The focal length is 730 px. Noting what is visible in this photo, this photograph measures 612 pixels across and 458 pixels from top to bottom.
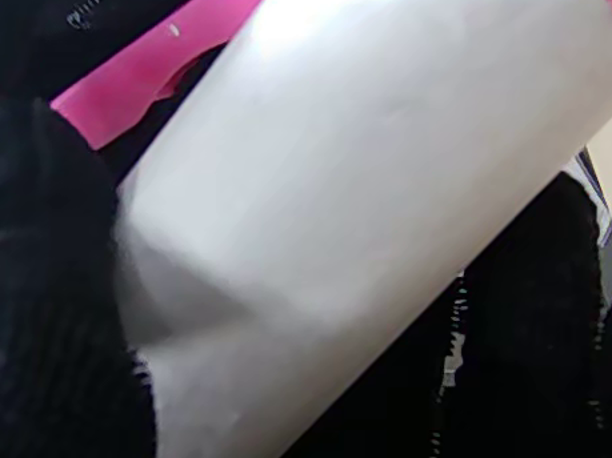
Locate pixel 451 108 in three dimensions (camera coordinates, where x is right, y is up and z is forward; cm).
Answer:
(1.7, 1.4, 8.7)

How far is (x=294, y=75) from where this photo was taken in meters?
0.090

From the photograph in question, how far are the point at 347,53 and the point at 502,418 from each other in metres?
0.059

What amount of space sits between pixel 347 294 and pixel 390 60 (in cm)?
3.0

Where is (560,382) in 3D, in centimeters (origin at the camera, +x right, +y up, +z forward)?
(3.8, -2.3, 11.0)

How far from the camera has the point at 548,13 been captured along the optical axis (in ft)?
0.275

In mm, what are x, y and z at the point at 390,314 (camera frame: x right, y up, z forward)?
(11, -12, 98)

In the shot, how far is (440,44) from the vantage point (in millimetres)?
85

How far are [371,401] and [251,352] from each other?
1.03 inches

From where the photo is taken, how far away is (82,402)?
7.0 centimetres

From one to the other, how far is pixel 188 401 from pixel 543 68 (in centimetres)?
6.2

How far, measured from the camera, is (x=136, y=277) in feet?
0.314

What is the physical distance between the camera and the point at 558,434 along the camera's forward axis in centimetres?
10.8

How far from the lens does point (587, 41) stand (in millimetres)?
86

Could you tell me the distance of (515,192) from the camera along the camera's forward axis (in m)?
0.095

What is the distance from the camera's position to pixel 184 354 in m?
0.097
